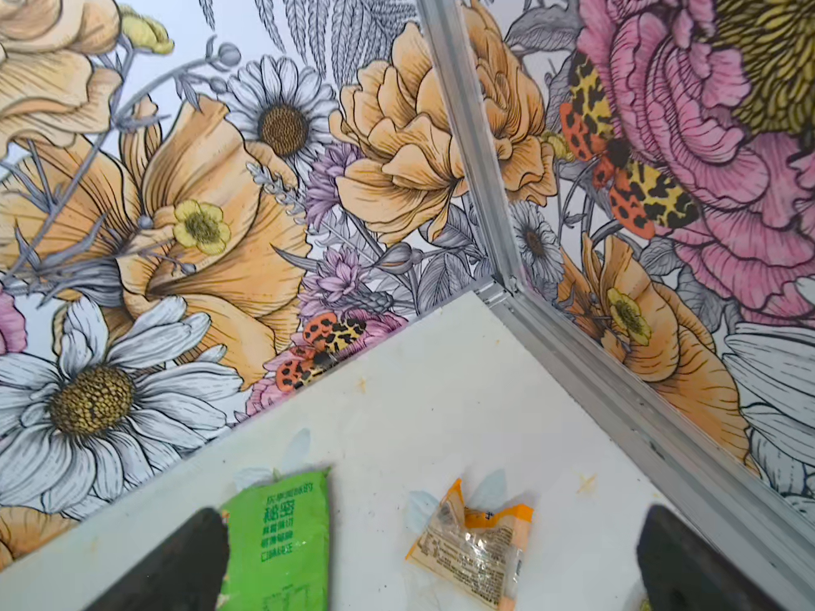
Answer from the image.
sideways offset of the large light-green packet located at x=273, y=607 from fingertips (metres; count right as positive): -0.140
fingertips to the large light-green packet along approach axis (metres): 0.161
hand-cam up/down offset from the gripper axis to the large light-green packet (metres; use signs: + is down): 0.327
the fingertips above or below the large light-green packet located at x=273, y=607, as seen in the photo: above
